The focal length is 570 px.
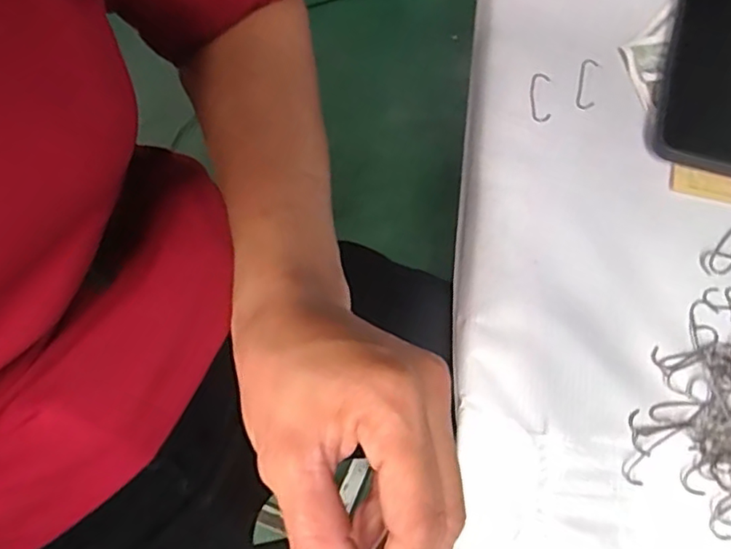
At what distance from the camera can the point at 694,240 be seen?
339 mm

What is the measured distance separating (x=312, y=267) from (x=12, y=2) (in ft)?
0.42

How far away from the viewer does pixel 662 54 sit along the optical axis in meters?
0.38

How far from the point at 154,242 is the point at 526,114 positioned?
24.9 cm

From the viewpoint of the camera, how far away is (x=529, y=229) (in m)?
0.36

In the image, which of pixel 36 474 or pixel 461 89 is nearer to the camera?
pixel 36 474

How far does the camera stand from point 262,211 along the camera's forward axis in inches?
9.91

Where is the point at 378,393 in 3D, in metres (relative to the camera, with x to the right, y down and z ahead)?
(0.005, 0.036, 0.183)

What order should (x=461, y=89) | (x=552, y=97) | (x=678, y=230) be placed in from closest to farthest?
(x=678, y=230)
(x=552, y=97)
(x=461, y=89)

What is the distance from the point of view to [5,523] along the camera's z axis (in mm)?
322

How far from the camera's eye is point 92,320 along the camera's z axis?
32.5cm

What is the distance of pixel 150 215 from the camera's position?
346 millimetres

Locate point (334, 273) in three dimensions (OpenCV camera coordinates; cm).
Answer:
(-1.2, -0.1, 25.8)

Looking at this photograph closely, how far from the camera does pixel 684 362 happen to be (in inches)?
12.60

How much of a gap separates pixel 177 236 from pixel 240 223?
0.354 ft

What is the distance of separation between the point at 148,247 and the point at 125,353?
0.06 meters

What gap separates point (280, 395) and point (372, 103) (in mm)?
1188

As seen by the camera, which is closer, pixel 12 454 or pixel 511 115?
pixel 12 454

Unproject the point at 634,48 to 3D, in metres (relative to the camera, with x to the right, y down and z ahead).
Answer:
(0.196, -0.166, 0.378)

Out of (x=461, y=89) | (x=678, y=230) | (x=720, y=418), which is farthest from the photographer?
(x=461, y=89)

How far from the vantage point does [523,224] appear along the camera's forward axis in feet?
1.19

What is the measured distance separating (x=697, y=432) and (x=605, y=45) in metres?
0.27

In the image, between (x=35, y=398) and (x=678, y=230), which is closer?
(x=35, y=398)
